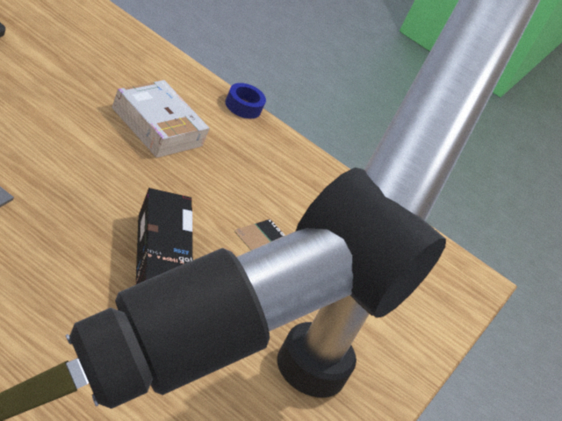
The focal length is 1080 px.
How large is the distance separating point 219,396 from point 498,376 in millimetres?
1298

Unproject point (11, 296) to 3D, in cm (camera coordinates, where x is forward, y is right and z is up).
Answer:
(98.3, -24.6, -7.8)

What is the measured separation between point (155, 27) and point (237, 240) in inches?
63.90

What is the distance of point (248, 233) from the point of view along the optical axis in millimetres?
1163

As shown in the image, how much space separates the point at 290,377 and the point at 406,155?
19.28 inches

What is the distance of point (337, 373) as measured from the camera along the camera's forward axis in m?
1.008

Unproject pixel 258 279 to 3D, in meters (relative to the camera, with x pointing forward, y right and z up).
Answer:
(0.533, -0.011, -0.034)

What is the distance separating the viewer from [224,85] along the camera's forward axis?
1359 millimetres

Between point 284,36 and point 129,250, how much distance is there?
1.864 metres

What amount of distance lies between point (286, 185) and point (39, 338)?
39.5cm

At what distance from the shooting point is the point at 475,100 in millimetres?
590

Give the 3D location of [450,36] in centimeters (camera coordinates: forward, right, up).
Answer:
(60.6, 9.5, 9.8)

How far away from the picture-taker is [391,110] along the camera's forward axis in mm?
2783

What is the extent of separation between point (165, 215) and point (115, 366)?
0.594 metres

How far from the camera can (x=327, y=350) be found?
99.9cm

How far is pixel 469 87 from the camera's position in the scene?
589 mm

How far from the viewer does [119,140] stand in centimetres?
120.3

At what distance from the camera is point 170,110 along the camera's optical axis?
4.035 ft
